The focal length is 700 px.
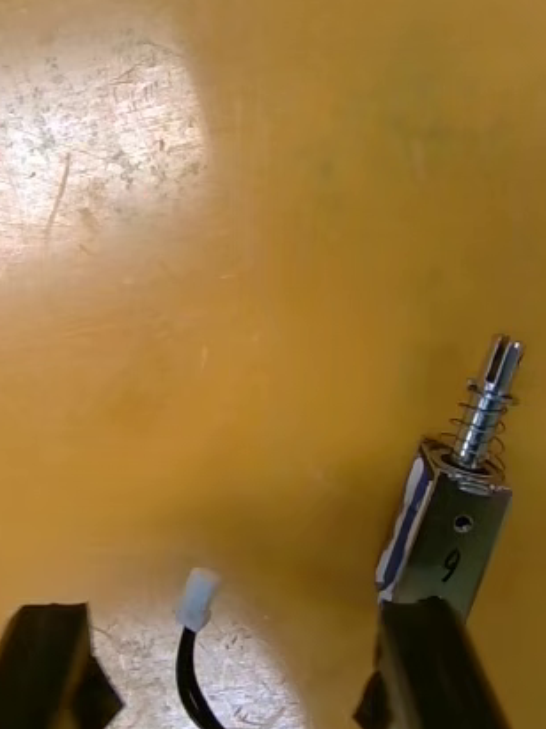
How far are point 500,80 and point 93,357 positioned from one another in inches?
3.37

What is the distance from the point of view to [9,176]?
0.118 metres

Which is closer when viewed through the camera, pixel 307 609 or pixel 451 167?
pixel 451 167

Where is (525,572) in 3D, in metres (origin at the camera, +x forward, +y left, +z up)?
(0.138, -0.048, -0.039)

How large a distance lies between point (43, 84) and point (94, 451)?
0.219ft

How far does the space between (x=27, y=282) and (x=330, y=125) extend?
0.198 feet

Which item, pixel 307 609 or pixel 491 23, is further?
pixel 307 609

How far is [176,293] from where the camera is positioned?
124mm

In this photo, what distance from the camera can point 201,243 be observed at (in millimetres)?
121

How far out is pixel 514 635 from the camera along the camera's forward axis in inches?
5.58

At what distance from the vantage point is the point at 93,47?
0.112 meters

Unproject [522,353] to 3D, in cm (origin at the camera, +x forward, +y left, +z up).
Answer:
(12.3, -4.3, 0.2)

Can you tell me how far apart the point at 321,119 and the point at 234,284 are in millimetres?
32

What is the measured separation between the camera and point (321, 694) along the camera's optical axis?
5.72 inches

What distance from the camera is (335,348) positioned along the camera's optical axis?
126 millimetres

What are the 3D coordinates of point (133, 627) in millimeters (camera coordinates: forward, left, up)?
(141, 28, -51)

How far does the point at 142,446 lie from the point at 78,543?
24mm

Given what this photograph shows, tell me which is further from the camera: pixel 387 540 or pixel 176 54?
pixel 387 540

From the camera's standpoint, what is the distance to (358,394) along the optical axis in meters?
0.128

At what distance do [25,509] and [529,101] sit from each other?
4.62 inches

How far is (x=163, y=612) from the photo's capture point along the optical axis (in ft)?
0.461
